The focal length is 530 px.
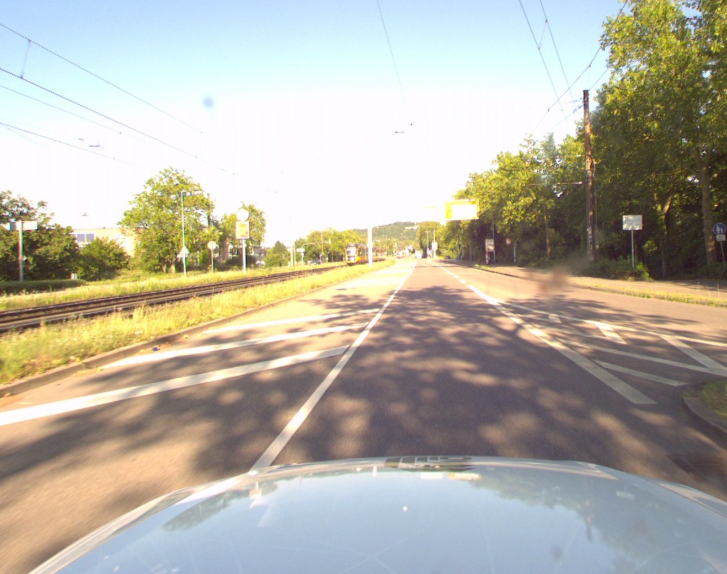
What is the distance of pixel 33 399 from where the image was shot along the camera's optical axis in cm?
642

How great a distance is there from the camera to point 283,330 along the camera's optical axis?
38.2 feet

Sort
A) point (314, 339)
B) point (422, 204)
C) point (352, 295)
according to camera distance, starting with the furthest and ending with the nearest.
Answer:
point (422, 204), point (352, 295), point (314, 339)

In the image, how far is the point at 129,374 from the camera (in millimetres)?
7740

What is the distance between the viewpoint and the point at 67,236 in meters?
57.6

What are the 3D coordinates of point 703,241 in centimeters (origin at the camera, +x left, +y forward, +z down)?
(-2154, 3146, -283)

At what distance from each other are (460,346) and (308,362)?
2507 millimetres

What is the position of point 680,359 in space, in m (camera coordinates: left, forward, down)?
(-4.62, 7.37, 1.04)

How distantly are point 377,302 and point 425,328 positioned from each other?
6924 mm

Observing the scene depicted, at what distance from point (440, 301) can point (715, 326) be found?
827 cm

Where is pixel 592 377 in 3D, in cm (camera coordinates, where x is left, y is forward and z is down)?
(-280, 629, 109)

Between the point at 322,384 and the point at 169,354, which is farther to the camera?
the point at 169,354

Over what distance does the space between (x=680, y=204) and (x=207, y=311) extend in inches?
1821

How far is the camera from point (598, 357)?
7559 mm

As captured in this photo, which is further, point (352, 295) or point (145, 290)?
point (145, 290)

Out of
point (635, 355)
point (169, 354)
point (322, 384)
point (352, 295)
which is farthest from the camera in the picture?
point (352, 295)

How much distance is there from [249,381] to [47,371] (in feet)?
8.48

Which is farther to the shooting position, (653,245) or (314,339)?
(653,245)

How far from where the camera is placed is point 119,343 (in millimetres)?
9126

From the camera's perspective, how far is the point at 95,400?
20.6 ft

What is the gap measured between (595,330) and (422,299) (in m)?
8.72

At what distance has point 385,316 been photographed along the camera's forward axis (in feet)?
45.0

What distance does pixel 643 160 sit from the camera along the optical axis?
3234cm
